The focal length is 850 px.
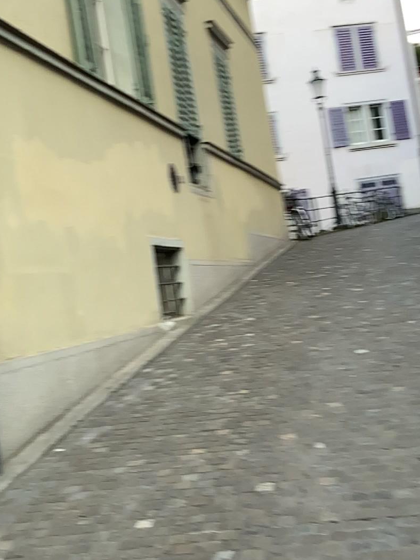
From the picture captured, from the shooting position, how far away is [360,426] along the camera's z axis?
15.5ft

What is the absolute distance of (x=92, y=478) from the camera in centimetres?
446

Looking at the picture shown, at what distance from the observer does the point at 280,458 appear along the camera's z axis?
4394 millimetres

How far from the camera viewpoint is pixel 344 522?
3525 mm

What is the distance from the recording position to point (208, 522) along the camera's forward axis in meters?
3.69

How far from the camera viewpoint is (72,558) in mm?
3497
